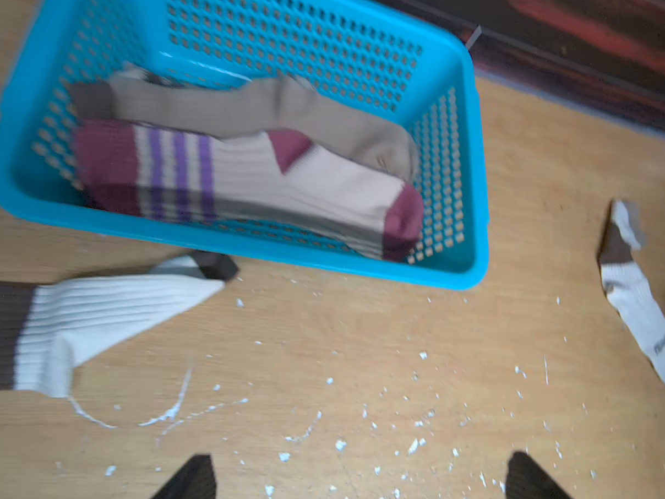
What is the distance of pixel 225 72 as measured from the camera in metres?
0.41

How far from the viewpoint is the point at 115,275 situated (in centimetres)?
32.1

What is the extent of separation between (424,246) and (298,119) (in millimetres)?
175

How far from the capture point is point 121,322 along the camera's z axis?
0.30 meters

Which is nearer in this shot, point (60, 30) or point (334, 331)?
point (60, 30)

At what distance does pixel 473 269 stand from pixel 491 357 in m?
0.16

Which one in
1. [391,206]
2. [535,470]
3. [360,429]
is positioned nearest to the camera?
[535,470]

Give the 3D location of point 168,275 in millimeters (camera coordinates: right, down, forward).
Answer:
(-136, 21, 314)

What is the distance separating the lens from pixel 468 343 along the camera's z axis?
1.318ft

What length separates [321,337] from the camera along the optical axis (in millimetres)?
356

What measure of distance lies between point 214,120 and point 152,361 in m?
0.21

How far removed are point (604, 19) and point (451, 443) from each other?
0.56 metres

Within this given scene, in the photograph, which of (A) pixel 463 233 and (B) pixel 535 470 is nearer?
(B) pixel 535 470

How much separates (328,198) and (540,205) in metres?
0.32

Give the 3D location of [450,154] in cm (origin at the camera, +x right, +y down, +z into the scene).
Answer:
(11.7, -8.7, 36.2)

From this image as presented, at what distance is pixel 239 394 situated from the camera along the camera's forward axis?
1.051 feet

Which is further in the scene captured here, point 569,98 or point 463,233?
point 569,98

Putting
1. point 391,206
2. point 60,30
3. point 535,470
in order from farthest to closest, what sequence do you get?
point 391,206, point 60,30, point 535,470

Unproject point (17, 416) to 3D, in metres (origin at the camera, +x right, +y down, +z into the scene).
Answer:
(-0.227, 0.113, 0.274)

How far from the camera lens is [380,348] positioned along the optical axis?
370 millimetres

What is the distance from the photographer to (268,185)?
1.164 ft

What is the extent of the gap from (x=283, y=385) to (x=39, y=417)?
0.18 meters

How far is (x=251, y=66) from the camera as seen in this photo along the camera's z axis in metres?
0.41
